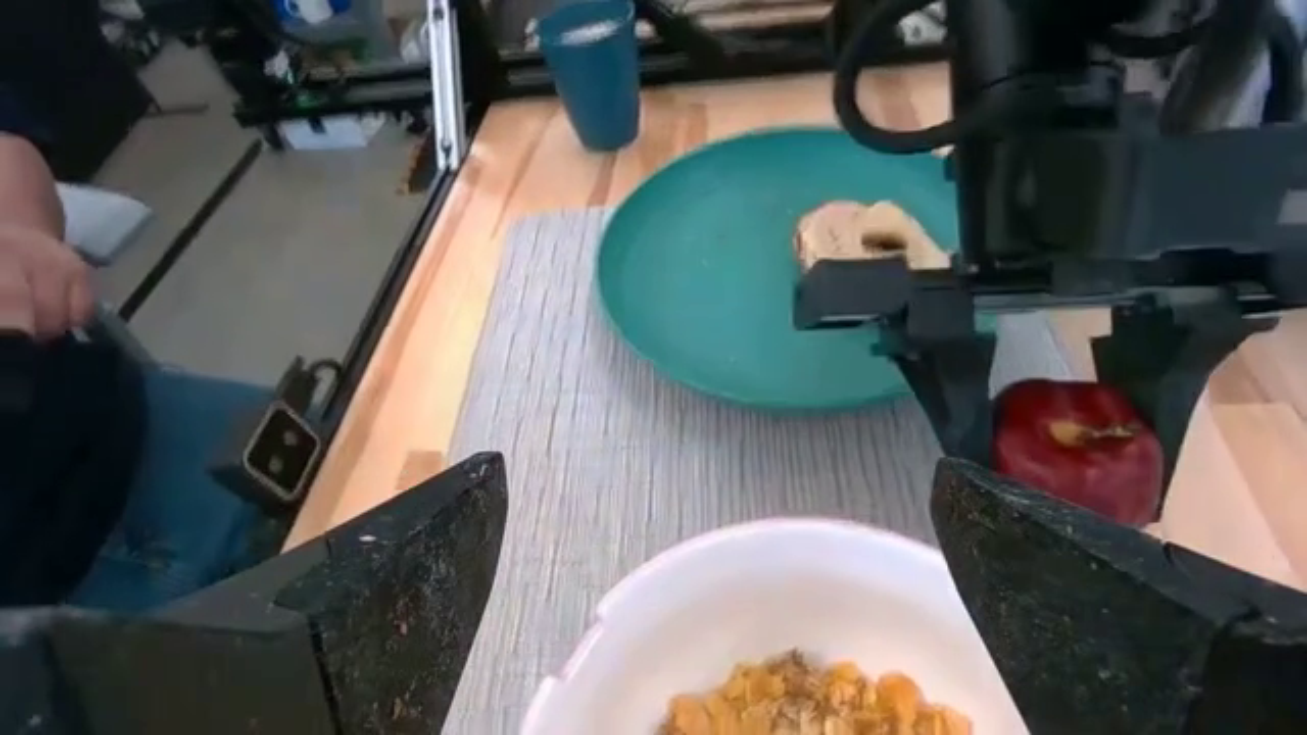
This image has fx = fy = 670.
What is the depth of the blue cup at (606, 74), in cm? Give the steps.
True span ~ 6.8 cm
Edge pixels: (554, 79), (637, 72)
Span in the image = sqrt((637 - 554)**2 + (79 - 72)**2) = 83 px
Depth = focal length * true span / span in the image = 670 * 6.8 / 83 = 54.9 cm
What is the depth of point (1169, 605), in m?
0.063
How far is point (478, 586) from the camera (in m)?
0.094
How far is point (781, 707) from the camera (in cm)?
25.7
